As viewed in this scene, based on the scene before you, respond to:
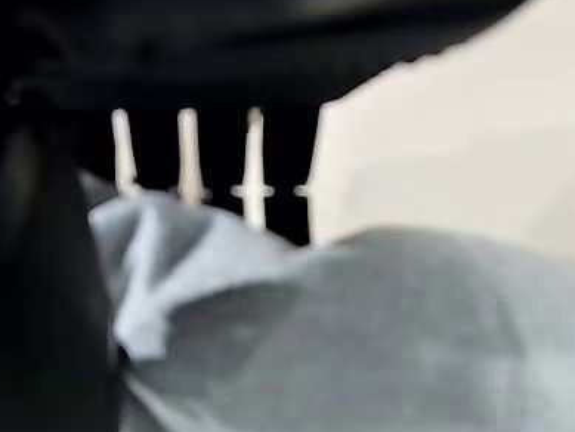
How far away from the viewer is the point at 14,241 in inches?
2.40

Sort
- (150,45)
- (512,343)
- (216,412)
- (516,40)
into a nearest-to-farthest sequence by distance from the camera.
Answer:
1. (150,45)
2. (216,412)
3. (512,343)
4. (516,40)

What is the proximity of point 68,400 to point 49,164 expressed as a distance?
4.5 centimetres

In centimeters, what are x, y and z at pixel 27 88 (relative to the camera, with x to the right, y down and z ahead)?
(-4.0, -2.0, 6.2)

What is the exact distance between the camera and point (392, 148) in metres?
0.463

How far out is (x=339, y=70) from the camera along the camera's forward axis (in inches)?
2.82

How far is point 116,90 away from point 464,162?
0.368m

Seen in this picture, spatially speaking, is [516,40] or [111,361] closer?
[111,361]

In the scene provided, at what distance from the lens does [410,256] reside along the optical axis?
14.0 centimetres

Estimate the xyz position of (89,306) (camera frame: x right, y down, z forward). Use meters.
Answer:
(-0.037, 0.017, 0.079)

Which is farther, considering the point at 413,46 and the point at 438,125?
the point at 438,125

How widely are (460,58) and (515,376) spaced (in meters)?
0.369

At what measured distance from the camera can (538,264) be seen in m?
0.160

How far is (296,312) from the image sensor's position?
12.2 cm

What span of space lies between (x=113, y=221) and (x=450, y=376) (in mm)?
103

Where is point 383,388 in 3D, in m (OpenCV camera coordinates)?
(0.024, 0.044, 0.124)

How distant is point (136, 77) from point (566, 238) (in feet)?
1.072

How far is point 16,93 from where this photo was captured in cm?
6.2

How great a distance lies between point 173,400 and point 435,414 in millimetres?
67

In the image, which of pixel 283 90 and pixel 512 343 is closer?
pixel 283 90

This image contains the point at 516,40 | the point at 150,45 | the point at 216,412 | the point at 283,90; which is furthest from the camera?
the point at 516,40

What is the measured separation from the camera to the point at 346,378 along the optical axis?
12.3 cm

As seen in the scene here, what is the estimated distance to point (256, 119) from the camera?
0.451ft
